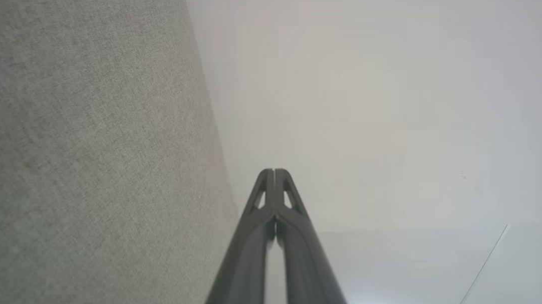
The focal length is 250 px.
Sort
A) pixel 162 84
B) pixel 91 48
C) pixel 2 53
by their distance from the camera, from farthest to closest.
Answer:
pixel 162 84
pixel 91 48
pixel 2 53

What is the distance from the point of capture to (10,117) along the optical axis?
0.390 ft

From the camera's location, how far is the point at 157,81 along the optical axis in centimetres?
24.1

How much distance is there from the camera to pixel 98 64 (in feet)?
0.560

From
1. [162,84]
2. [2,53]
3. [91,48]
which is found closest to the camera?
[2,53]

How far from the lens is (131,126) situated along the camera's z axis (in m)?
0.202

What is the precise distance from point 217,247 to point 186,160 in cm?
16.8

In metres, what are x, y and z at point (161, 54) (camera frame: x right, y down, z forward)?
(-0.115, -0.102, 0.252)

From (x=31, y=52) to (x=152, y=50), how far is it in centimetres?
11.8

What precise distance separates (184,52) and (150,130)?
0.141 m

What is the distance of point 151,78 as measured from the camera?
0.233m

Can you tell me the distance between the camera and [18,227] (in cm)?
12.3

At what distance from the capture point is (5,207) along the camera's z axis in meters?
0.118

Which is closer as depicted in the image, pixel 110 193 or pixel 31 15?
pixel 31 15

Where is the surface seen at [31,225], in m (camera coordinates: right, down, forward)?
(-0.125, 0.039, 0.129)

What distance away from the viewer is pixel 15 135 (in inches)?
4.76

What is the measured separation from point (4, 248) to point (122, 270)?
3.39 inches

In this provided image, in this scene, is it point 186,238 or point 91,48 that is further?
point 186,238

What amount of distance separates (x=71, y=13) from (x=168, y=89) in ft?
0.375

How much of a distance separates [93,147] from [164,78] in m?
0.115

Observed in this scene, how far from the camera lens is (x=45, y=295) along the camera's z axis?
0.137 metres

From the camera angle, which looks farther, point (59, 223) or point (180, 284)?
point (180, 284)

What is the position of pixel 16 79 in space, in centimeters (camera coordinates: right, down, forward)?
(-13.1, -3.7, 12.1)
